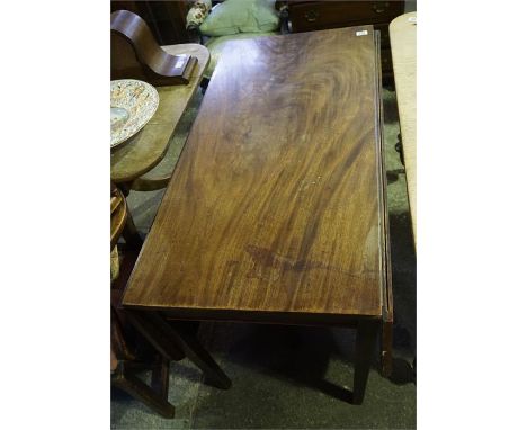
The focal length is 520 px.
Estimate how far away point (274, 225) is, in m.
1.596
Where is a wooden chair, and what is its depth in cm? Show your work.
Location: (124, 331)
Edge pixels: (113, 185), (146, 405)
Apparent size = sqrt((146 - 113)^2 + (405 - 185)^2) = 222 px
Real size ≈ 82.7 cm
Distance from the camera = focal length * real size / apparent size = 520 * 82.7 / 222 = 193.7 cm
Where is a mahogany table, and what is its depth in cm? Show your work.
Location: (275, 202)
Edge pixels: (217, 384), (332, 29)
Apparent size = sqrt((332 - 217)^2 + (384 - 29)^2) = 373 px
Real size ≈ 120.7 cm
Distance from the camera = focal length * real size / apparent size = 520 * 120.7 / 373 = 168.3 cm
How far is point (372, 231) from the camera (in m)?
1.528
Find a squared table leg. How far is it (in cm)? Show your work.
Location: (178, 345)
Edge pixels: (127, 311), (231, 384)
Apparent size = sqrt((231 - 127)^2 + (384 - 311)^2) = 127 px
Real size ≈ 42.8 cm
Distance from the camera = focal length * real size / apparent size = 520 * 42.8 / 127 = 175.2 cm
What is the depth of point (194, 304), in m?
1.469
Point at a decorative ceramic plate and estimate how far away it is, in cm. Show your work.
Location: (131, 108)
Edge pixels: (114, 146), (141, 81)
Apparent size = sqrt((141 - 114)^2 + (146 - 81)^2) = 70 px
Real size ≈ 27.6 cm
Distance from the camera = focal length * real size / apparent size = 520 * 27.6 / 70 = 205.0 cm
